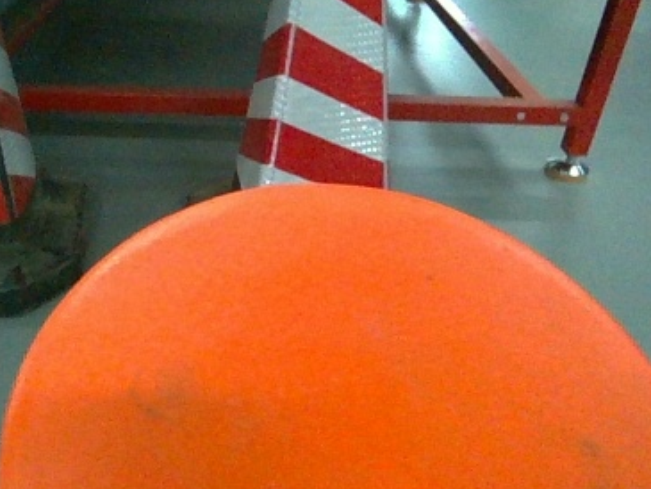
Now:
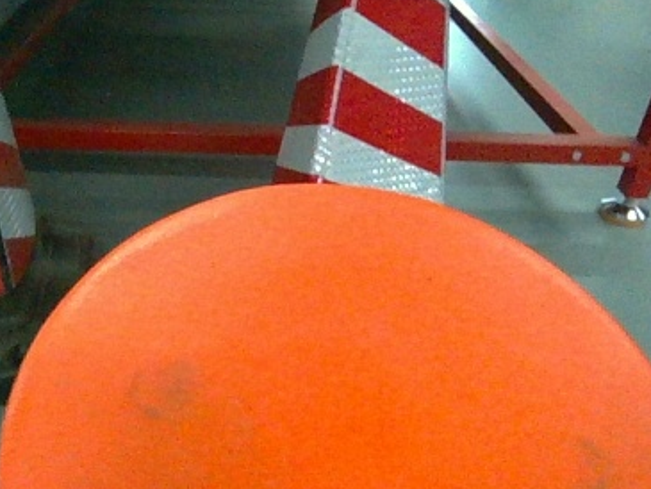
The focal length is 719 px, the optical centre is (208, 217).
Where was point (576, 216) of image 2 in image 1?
[524, 173]
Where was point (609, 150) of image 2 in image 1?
[549, 111]
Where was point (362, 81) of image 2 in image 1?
[313, 36]
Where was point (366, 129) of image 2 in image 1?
[318, 79]
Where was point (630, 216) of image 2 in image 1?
[572, 173]
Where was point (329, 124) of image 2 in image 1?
[285, 74]
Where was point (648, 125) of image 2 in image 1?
[584, 89]
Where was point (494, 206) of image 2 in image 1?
[451, 164]
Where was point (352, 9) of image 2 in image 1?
out of view
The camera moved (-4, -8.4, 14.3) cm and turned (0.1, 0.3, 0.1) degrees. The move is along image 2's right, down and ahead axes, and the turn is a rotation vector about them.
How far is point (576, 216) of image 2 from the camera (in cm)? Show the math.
In image 1: (524, 173)
Lens distortion: small
With the camera's turn undone = (524, 173) rotated by (-0.1, -0.3, -0.1) degrees = (519, 174)
Parallax in x = 519 − 576 = -57 px
Pixels from centre = 519 − 208 = 311 px
Depth = (focal length × move right − pixels from centre × move ahead) / parallax = (719 × (-4) − 311 × 14.3) / (-57) = (-2876 − 4447.3) / (-57) = -7323.3 / (-57) = 128.5 cm
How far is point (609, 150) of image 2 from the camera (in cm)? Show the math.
In image 1: (549, 111)
Lens distortion: small
With the camera's turn undone = (549, 111) rotated by (-0.1, -0.3, -0.1) degrees = (544, 112)
Parallax in x = 544 − 609 = -65 px
Pixels from centre = 544 − 208 = 336 px
Depth = (focal length × move right − pixels from centre × move ahead) / parallax = (719 × (-4) − 336 × 14.3) / (-65) = (-2876 − 4804.8) / (-65) = -7680.8 / (-65) = 118.2 cm
